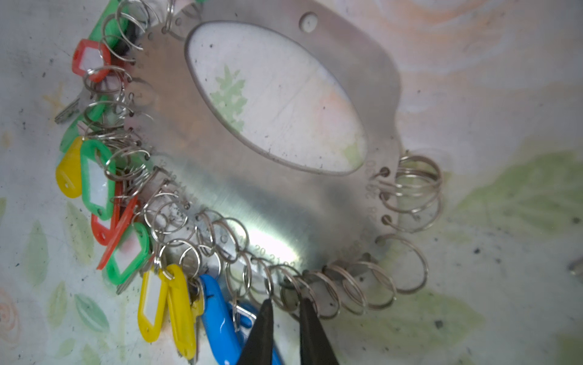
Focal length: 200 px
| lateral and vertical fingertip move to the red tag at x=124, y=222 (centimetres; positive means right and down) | [-9.5, -1.8] |
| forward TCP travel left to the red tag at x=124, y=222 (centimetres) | 4.1 |
